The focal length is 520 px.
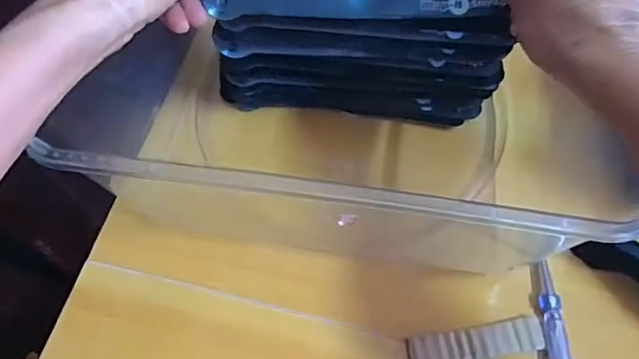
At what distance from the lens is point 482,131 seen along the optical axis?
0.419 meters

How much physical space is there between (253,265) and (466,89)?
210 mm

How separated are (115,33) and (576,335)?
14.46 inches

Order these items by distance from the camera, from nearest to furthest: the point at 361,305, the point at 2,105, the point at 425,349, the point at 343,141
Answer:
the point at 2,105 < the point at 425,349 < the point at 361,305 < the point at 343,141

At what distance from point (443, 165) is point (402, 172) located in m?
0.033

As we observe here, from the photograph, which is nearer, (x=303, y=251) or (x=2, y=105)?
(x=2, y=105)

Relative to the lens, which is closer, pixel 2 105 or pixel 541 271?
pixel 2 105

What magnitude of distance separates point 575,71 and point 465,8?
0.117m

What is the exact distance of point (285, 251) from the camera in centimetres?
39.5

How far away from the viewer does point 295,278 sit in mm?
393

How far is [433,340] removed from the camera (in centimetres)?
34.0

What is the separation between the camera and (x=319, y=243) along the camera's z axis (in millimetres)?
391

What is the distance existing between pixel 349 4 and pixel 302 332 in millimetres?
222

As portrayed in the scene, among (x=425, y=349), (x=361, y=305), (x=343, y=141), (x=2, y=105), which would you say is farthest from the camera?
(x=343, y=141)

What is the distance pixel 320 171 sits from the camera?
403 millimetres

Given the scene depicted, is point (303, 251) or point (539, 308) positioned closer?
point (539, 308)

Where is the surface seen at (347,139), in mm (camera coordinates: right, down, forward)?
(23, -33, 420)

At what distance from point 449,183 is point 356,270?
0.319ft

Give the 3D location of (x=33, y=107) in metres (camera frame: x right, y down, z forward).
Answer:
(-0.121, -0.031, 0.215)

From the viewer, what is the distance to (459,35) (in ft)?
1.108

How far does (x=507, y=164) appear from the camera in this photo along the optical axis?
39.4cm

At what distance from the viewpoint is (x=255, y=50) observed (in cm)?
34.8

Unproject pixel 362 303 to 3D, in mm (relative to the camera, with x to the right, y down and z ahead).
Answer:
(31, 89, 381)
